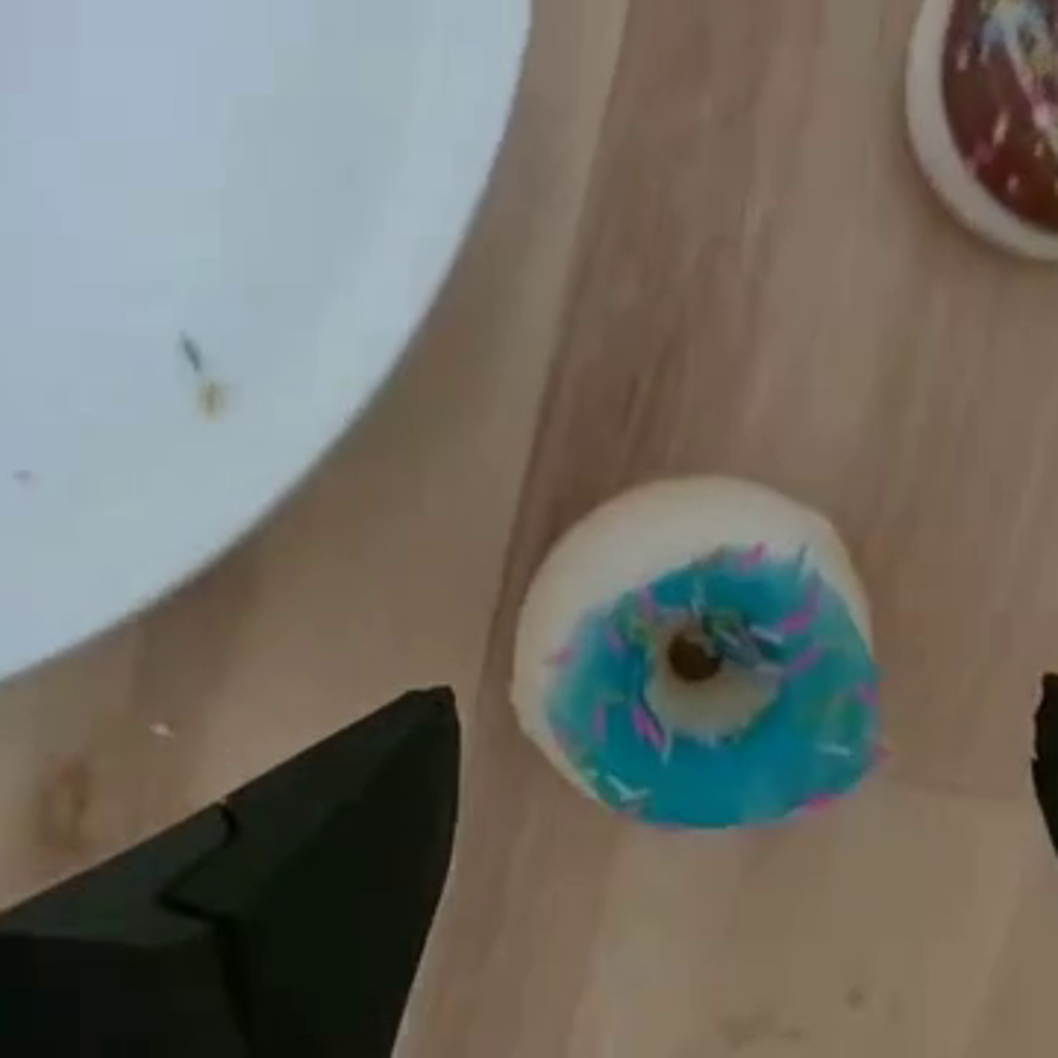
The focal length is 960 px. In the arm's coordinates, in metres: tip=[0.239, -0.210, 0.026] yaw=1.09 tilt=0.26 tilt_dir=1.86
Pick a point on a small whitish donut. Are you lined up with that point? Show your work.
Small whitish donut: pixel (692, 650)
Spot straight below the gripper: (703, 660)
Offset right in the image ≈ -0.002 m
Offset up in the image ≈ 0.001 m
Image right, in the arm's axes = (cos(yaw), sin(yaw)) = (cos(1.09), sin(1.09)) = (0.462, 0.887)
Image up, in the arm's axes = (-sin(yaw), cos(yaw)) = (-0.887, 0.462)
Move = offset right × image right + offset up × image up = -0.002 × (0.462, 0.887) + 0.001 × (-0.887, 0.462) = (-0.002, -0.001) m
New position = tip + move = (0.239, -0.210) + (-0.002, -0.001) = (0.237, -0.211) m
Distance to move = √((-0.002)² + (-0.001)²) = 0.002 m
Lined up (within 0.02 m)? 0.002 < 0.02, so yes
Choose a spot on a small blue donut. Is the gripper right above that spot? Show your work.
Small blue donut: pixel (756, 601)
Spot straight below the gripper: (703, 660)
Offset right in the image ≈ 0.006 m
Offset up in the image ≈ 0.009 m
Image right, in the arm's axes = (cos(yaw), sin(yaw)) = (cos(1.09), sin(1.09)) = (0.462, 0.887)
Image up, in the arm's axes = (-sin(yaw), cos(yaw)) = (-0.887, 0.462)
Move = offset right × image right + offset up × image up = 0.006 × (0.462, 0.887) + 0.009 × (-0.887, 0.462) = (-0.005, 0.009) m
New position = tip + move = (0.239, -0.210) + (-0.005, 0.009) = (0.234, -0.201) m
Distance to move = √((-0.005)² + 0.009²) = 0.010 m
Lined up (within 0.02 m)? 0.010 < 0.02, so yes
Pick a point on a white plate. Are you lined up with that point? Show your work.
White plate: pixel (33, 186)
Spot straight below the gripper: (703, 660)
Offset right in the image ≈ -0.080 m
Offset up in the image ≈ 0.060 m
Image right, in the arm's axes = (cos(yaw), sin(yaw)) = (cos(1.09), sin(1.09)) = (0.462, 0.887)
Image up, in the arm's axes = (-sin(yaw), cos(yaw)) = (-0.887, 0.462)
Move = offset right × image right + offset up × image up = -0.080 × (0.462, 0.887) + 0.060 × (-0.887, 0.462) = (-0.090, -0.043) m
New position = tip + move = (0.239, -0.210) + (-0.090, -0.043) = (0.149, -0.253) m
Distance to move = √((-0.090)² + (-0.043)²) = 0.100 m
Lined up (within 0.02 m)? 0.100 ≥ 0.02, so no
